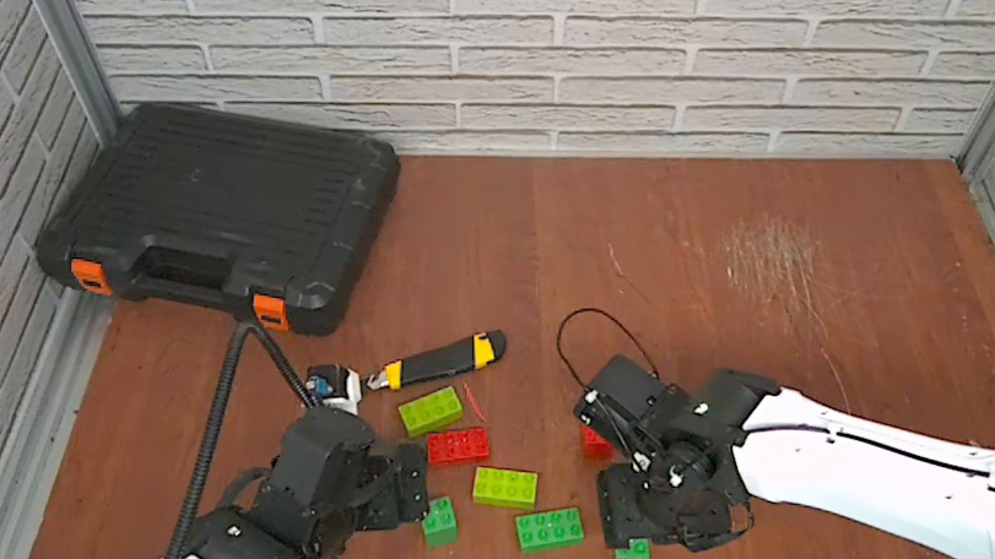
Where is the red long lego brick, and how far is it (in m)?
(443, 448), 0.940 m
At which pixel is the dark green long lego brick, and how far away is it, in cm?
(546, 532), 88.6 cm
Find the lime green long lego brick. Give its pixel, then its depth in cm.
(430, 412), 96.9 cm
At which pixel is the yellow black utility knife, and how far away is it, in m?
(480, 349), 1.023 m
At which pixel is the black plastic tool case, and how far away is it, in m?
(280, 223), 1.057 m
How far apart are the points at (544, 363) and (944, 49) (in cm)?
65.8
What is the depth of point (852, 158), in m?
1.25
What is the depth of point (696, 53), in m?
1.15
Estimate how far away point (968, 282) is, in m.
1.11
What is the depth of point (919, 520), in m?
0.51
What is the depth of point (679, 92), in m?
1.20
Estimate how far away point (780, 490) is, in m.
0.58
